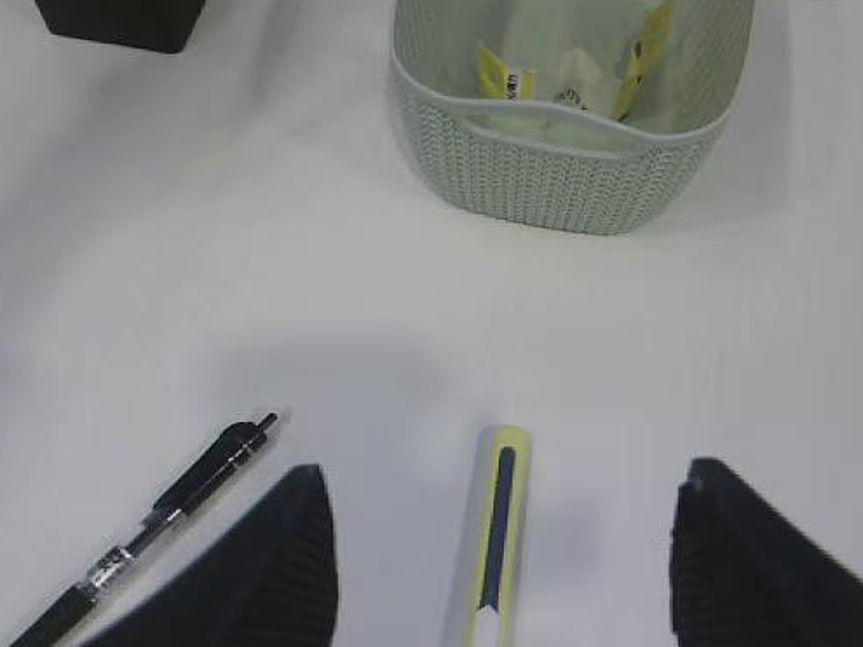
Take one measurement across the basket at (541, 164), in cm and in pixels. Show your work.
Actual size ≈ 15.0 cm
Edges: (394, 77), (738, 77)
Apparent size = 738 - 394 = 344 px
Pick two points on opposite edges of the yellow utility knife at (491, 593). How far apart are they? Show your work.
Actual size ≈ 1.8 cm
Edges: (471, 591), (515, 596)
Apparent size = √((515 - 471)² + (596 - 591)²) = 44 px
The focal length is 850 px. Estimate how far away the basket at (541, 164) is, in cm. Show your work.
Distance from the camera = focal length × actual size / apparent size = 850 × 15.0 / 344 = 37.1 cm
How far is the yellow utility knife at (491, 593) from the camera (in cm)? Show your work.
Distance from the camera = focal length × actual size / apparent size = 850 × 1.8 / 44 = 34.8 cm
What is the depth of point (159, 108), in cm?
44.7
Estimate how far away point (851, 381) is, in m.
0.391
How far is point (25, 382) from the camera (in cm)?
36.8
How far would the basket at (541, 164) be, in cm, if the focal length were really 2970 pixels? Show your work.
Distance from the camera = focal length × actual size / apparent size = 2970 × 15.0 / 344 = 129.5 cm
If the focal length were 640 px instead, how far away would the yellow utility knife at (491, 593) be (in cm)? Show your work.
Distance from the camera = focal length × actual size / apparent size = 640 × 1.8 / 44 = 26.2 cm
